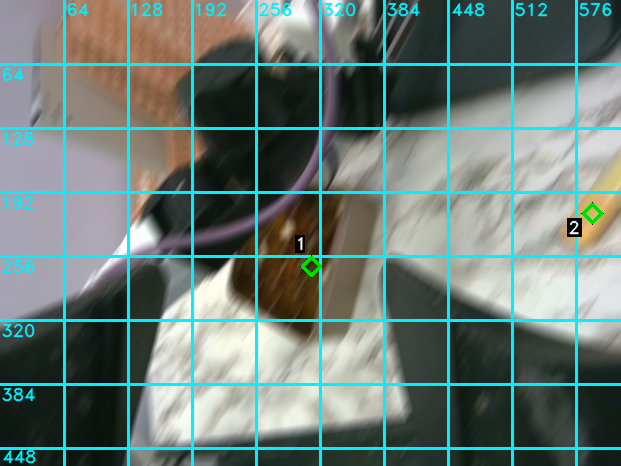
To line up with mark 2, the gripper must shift right.
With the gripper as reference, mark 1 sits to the right.
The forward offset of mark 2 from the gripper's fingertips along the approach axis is 12 cm.
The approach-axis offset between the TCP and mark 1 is 20 cm.
